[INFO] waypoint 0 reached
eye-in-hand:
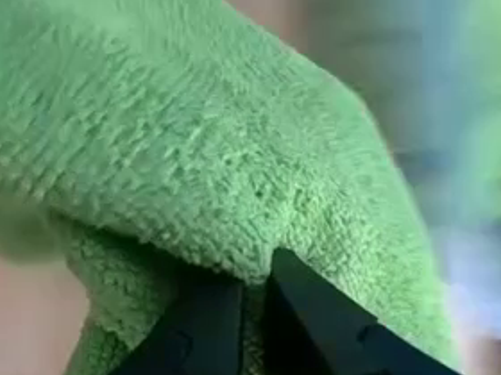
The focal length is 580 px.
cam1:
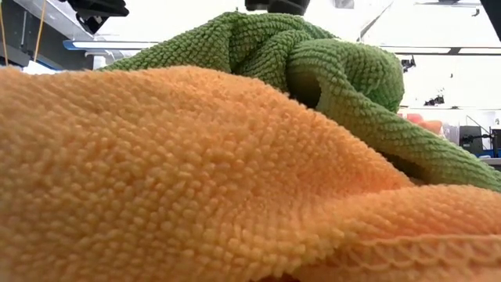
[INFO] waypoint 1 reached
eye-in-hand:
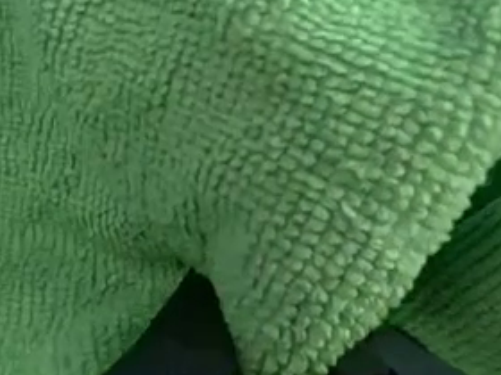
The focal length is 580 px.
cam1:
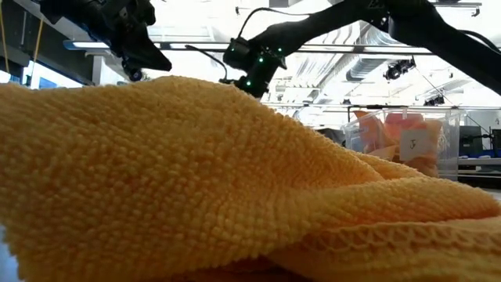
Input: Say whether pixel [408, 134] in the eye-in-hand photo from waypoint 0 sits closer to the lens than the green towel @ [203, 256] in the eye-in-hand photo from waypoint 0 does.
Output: no
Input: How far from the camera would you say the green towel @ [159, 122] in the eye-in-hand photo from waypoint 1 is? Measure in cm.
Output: approximately 8.5 centimeters
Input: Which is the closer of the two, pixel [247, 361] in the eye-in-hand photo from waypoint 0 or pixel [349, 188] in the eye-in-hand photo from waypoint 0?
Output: pixel [247, 361] in the eye-in-hand photo from waypoint 0
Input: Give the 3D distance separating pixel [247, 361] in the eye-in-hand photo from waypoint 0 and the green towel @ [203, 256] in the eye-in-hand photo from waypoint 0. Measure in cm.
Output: approximately 1.8 centimeters
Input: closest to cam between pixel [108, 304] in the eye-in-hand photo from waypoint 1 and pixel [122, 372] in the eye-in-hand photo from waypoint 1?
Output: pixel [122, 372] in the eye-in-hand photo from waypoint 1
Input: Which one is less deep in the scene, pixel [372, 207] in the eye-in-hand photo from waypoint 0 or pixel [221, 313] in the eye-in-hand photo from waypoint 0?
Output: pixel [221, 313] in the eye-in-hand photo from waypoint 0
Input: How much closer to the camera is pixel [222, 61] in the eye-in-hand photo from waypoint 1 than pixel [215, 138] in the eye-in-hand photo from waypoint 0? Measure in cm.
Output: 2.8 centimeters
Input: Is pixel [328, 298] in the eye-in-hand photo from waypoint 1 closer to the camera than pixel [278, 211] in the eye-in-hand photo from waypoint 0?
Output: yes
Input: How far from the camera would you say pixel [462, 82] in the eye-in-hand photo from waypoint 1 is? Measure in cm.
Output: approximately 7.5 centimeters
